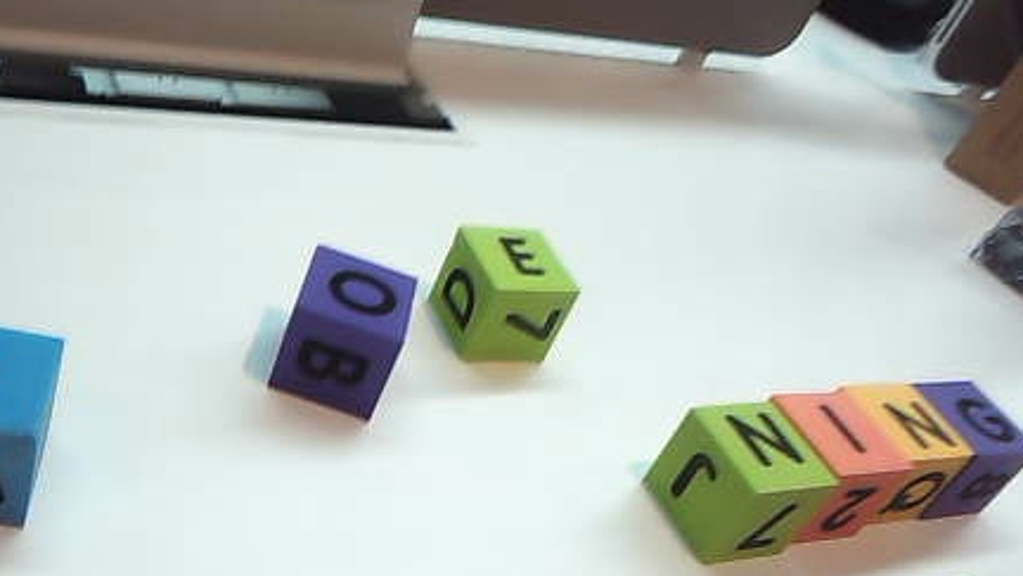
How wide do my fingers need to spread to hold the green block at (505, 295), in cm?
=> I'd estimate 6.9 cm.
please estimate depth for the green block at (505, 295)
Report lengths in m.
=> Approximately 0.525 m.
